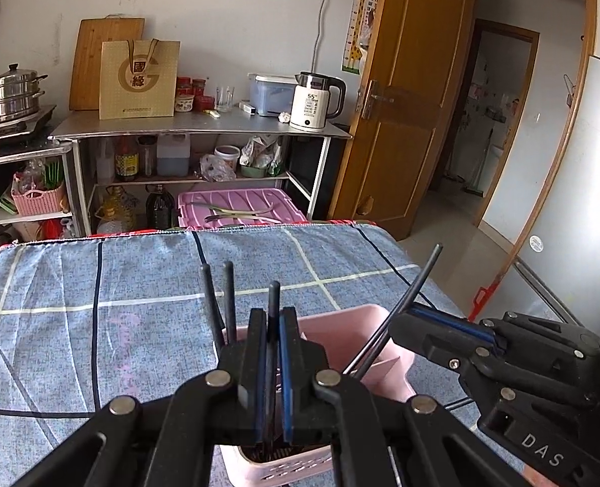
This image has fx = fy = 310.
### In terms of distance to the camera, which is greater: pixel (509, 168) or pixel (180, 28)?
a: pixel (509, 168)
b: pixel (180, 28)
a

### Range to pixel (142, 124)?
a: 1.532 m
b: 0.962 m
b

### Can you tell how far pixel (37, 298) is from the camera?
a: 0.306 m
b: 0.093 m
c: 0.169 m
a

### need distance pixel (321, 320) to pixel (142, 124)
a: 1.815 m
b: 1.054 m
b

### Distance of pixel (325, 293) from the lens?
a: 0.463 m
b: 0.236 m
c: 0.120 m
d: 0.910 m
a

